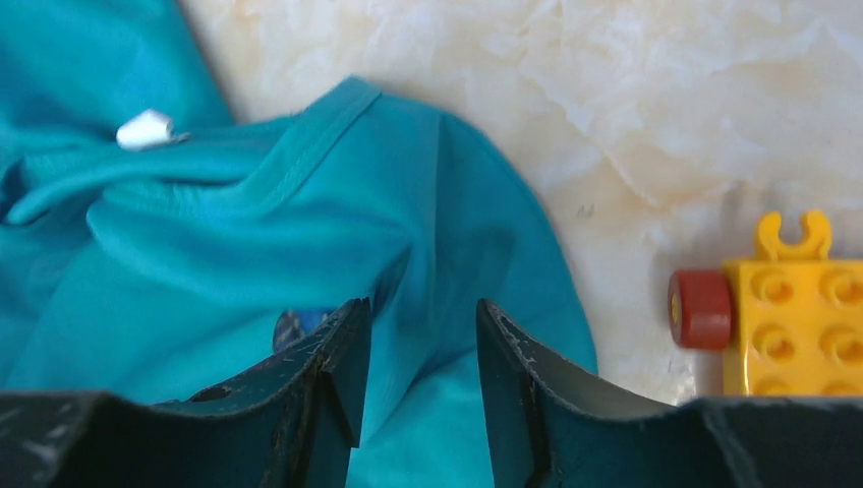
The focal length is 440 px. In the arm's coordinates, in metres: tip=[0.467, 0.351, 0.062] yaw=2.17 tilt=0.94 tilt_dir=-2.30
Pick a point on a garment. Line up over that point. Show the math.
Garment: pixel (354, 198)
Spot straight below the gripper: (428, 305)
Error right in the image ≈ -0.021 m
Error up in the image ≈ 0.037 m
Image right, in the arm's axes = (cos(yaw), sin(yaw)) = (cos(2.17), sin(2.17)) = (-0.564, 0.826)
Image up, in the arm's axes = (-sin(yaw), cos(yaw)) = (-0.826, -0.564)
Move = error right * image right + error up * image up = -0.021 * (-0.564, 0.826) + 0.037 * (-0.826, -0.564) = (-0.019, -0.038) m
Target = tip + move = (0.467, 0.351) + (-0.019, -0.038) = (0.448, 0.313) m
Length of the move = sqrt((-0.019)^2 + (-0.038)^2) = 0.042 m
Lined up already (within 0.02 m)? 0.042 >= 0.02, so no
